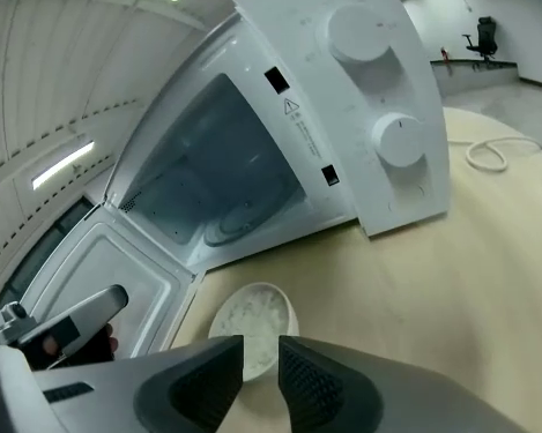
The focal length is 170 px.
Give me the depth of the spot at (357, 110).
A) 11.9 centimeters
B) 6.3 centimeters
A) 11.9 centimeters
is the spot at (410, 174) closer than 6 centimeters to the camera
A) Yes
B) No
B) No
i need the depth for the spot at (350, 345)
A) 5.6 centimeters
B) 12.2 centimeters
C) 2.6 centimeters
B) 12.2 centimeters
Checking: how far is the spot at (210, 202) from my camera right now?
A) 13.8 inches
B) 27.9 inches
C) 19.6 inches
C) 19.6 inches
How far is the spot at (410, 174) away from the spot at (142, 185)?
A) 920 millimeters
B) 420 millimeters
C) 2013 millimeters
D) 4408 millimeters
B) 420 millimeters
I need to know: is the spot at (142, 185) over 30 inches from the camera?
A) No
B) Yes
A) No
